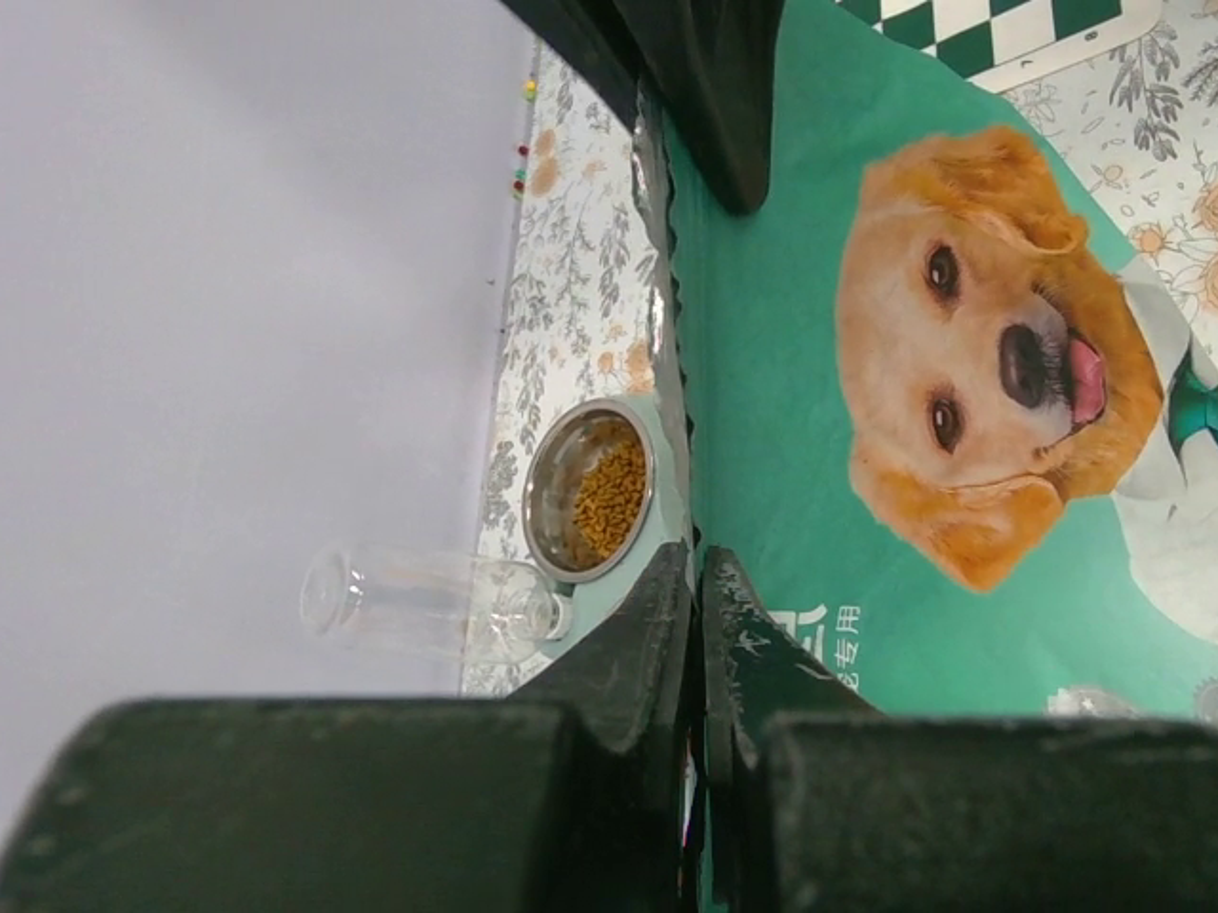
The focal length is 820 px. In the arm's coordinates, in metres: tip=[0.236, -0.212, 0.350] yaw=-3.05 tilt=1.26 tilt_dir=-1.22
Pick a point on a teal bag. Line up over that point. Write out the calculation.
Teal bag: pixel (971, 476)
Going straight down, the gripper lands at: (795, 588)
Offset right in the picture: about 0.026 m
Offset up in the picture: about 0.030 m
Picture right, in the arm's axes = (cos(yaw), sin(yaw)) = (cos(-3.05), sin(-3.05)) = (-0.996, -0.091)
Picture up, in the arm's axes = (-sin(yaw), cos(yaw)) = (0.091, -0.996)
Move = offset right * picture right + offset up * picture up = 0.026 * (-0.996, -0.091) + 0.030 * (0.091, -0.996) = (-0.023, -0.032) m
New position = tip + move = (0.236, -0.212) + (-0.023, -0.032) = (0.213, -0.244) m
Distance to move = sqrt((-0.023)^2 + (-0.032)^2) = 0.039 m
Lined up before the move (within 0.02 m)? 0.039 >= 0.02, so no
